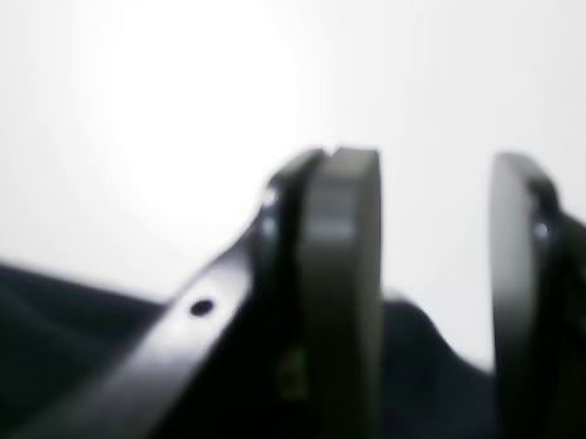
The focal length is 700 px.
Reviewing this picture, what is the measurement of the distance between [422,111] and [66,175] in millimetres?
163

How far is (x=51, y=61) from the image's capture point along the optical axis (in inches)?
14.59

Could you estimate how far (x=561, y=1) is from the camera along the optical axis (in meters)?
0.37

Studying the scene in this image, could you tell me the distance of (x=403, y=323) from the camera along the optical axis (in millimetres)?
272

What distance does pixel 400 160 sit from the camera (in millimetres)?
316

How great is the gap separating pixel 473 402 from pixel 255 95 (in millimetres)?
185

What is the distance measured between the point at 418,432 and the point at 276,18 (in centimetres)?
23.3

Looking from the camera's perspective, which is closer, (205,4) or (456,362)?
(456,362)

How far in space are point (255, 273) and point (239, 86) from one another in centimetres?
27.2

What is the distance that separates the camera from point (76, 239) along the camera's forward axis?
0.31 meters

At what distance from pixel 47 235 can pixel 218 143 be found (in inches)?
3.23

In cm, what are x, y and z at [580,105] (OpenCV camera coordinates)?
(14.2, -5.7, 32.6)

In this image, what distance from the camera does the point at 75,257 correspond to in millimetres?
309

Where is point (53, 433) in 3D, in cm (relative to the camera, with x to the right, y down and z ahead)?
(-2.2, 2.0, 6.9)

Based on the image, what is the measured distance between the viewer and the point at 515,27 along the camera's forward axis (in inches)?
14.09

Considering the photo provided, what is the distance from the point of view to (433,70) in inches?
13.62

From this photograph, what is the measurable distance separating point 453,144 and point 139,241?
145 mm

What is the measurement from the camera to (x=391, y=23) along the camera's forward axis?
0.37 metres

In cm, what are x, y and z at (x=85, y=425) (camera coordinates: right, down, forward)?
(-1.9, 2.0, 7.0)
